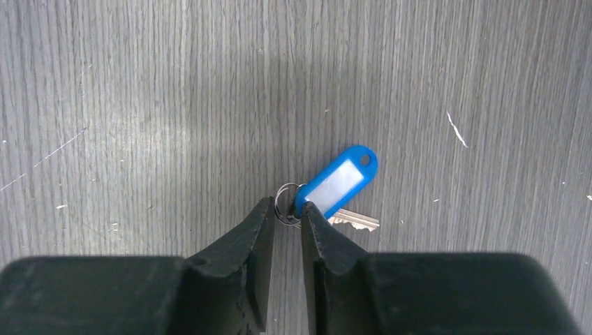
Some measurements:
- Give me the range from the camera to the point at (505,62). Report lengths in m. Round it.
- 0.17 m.
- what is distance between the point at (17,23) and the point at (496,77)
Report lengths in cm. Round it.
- 23 cm.
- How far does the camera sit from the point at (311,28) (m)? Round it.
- 0.14 m.
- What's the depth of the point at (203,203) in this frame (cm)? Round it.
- 14 cm.
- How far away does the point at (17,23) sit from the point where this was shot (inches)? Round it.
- 5 in.
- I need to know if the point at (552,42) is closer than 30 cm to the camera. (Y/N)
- Y.
